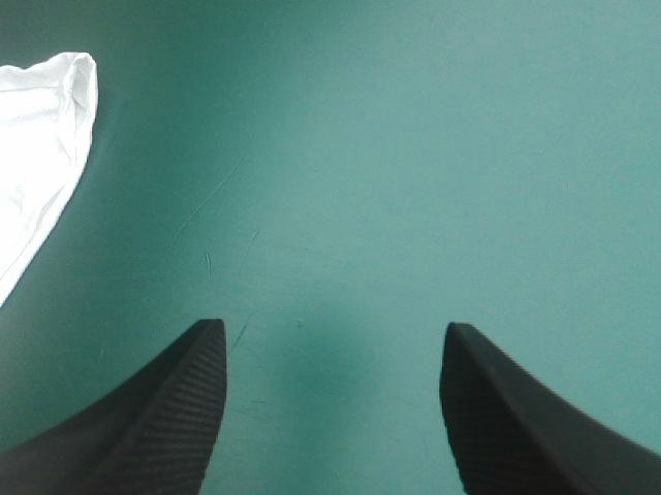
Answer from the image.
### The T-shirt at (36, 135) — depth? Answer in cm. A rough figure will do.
35 centimeters

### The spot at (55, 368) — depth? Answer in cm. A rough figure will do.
32 centimeters

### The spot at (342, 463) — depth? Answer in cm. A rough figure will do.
32 centimeters

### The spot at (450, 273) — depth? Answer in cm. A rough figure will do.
34 centimeters

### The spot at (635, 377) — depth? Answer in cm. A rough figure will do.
34 centimeters

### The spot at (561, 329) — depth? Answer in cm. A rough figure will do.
34 centimeters

